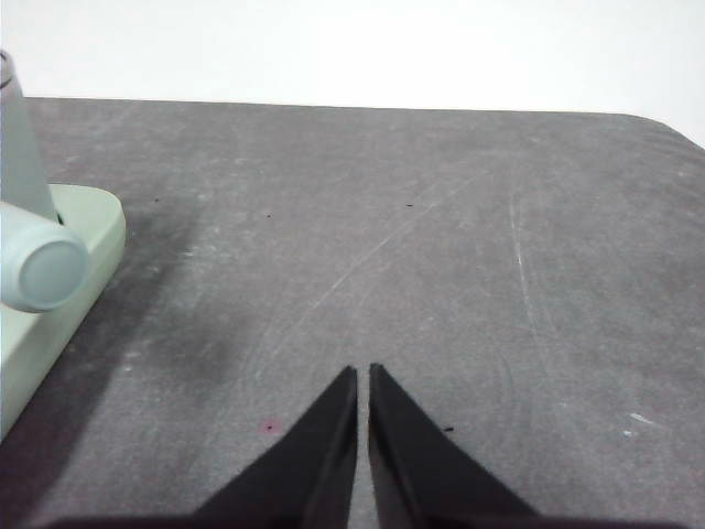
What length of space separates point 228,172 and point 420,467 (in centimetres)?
45.3

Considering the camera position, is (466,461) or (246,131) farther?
(246,131)

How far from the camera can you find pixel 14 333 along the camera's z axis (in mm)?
217

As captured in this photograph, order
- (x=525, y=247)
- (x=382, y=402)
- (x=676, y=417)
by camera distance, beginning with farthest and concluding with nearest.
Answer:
(x=525, y=247) → (x=676, y=417) → (x=382, y=402)

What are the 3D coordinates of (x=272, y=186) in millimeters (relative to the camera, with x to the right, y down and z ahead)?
(-84, -72, 468)

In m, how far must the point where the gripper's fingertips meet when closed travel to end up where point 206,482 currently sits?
0.138

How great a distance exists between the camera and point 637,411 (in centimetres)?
26.2

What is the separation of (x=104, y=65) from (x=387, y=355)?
592mm

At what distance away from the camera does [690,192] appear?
49.0 cm

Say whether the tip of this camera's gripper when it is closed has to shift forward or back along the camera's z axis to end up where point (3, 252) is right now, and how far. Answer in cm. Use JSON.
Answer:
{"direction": "forward", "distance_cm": 3.3}

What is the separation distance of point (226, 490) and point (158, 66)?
0.694 m

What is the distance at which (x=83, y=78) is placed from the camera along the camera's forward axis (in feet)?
2.164

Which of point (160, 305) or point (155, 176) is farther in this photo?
point (155, 176)

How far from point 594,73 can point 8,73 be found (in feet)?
2.128

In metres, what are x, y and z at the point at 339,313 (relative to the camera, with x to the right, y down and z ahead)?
(-0.014, 0.033, 0.320)

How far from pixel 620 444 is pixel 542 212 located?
0.244 metres

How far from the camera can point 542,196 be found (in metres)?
0.471

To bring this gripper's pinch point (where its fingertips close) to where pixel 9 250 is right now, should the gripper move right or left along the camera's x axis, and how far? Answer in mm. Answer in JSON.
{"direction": "left", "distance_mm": 111}

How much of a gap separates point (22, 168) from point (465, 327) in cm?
25.5

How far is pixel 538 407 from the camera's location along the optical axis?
263 mm

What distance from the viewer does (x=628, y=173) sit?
0.525m

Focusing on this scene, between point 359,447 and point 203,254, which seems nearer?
point 359,447

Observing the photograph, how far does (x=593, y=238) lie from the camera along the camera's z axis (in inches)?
16.17

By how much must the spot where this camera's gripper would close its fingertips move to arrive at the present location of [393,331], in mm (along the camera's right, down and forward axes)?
(19, 13, 184)

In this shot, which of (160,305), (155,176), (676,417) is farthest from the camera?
(155,176)

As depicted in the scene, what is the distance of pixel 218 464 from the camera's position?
0.228m

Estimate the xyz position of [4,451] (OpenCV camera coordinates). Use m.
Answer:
(-0.164, 0.087, 0.228)
